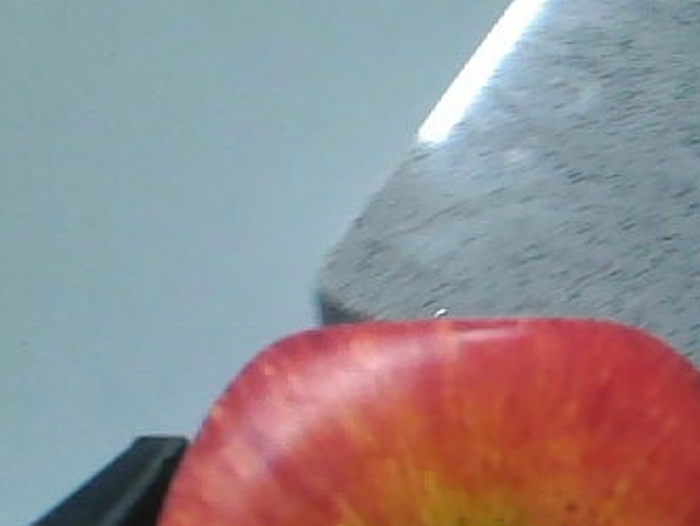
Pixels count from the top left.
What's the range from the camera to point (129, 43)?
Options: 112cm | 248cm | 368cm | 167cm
167cm
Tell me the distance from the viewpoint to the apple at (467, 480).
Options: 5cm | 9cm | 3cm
9cm
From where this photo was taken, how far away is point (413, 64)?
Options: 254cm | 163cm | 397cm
163cm
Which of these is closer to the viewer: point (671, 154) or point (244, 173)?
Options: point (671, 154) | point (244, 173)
point (671, 154)
